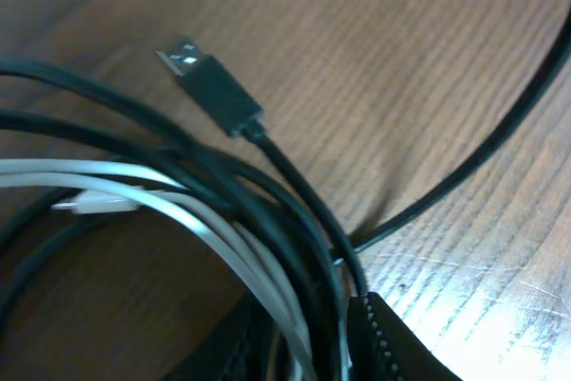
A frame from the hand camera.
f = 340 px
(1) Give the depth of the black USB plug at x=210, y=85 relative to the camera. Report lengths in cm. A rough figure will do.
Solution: 12
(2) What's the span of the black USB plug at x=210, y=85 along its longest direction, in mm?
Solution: 40
